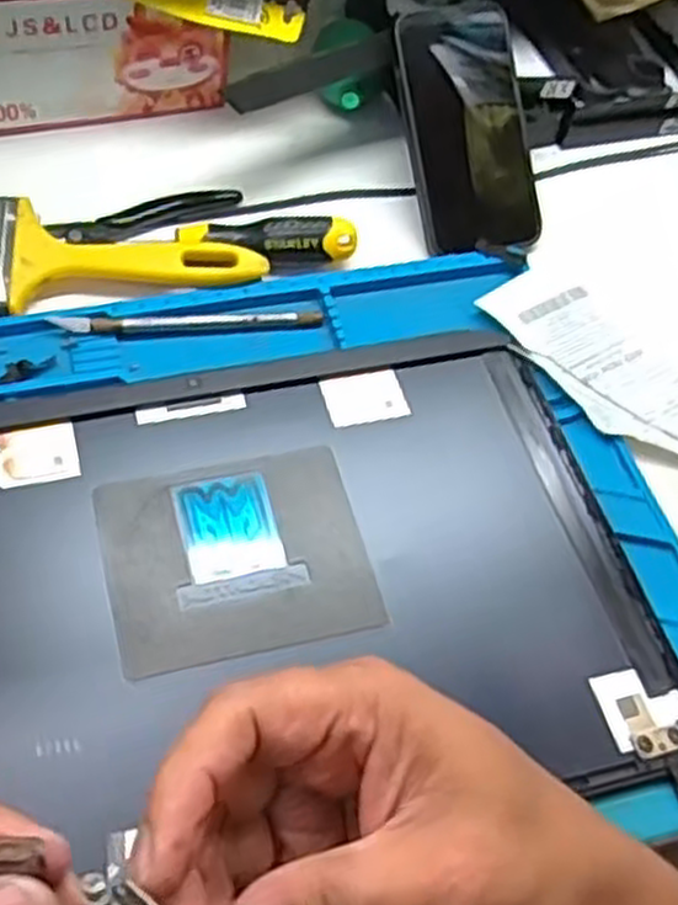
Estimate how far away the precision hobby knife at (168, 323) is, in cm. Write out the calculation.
Edges: (58, 329), (324, 320)
Physical size parallel to the image plane ~ 14.7 cm
Apparent size = sqrt((324 - 58)**2 + (329 - 320)**2) = 266 px
Focal length ~ 930 px
Depth = focal length * physical size / apparent size = 930 * 14.7 / 266 = 51.4 cm
